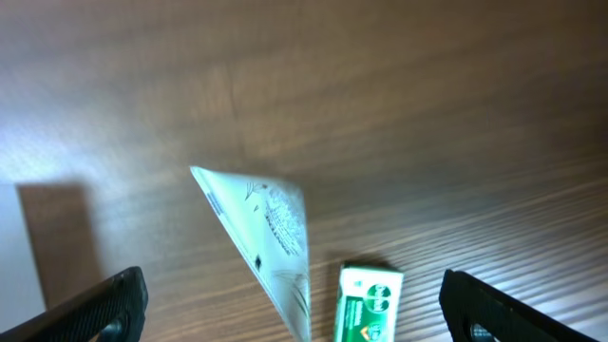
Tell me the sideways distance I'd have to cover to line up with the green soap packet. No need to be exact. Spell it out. Right: seven centimetres.
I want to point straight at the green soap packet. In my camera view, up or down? Down.
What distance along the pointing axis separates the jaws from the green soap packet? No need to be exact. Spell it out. Fifteen centimetres.
